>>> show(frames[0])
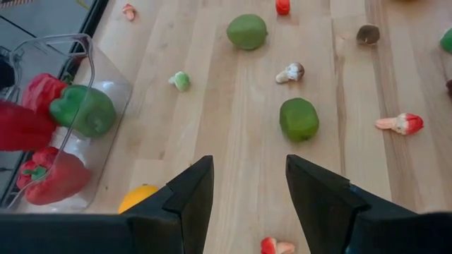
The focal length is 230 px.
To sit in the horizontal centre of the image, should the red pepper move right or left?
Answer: right
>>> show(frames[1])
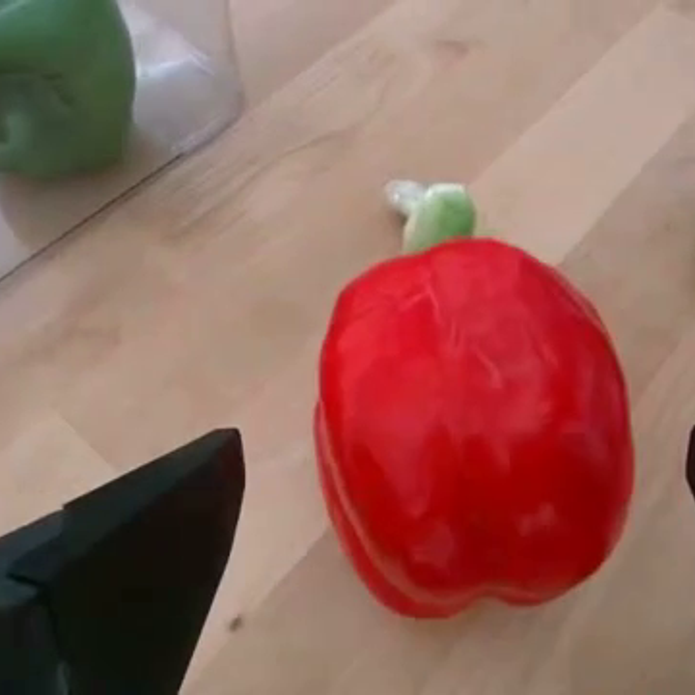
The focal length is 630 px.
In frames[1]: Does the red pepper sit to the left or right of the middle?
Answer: right
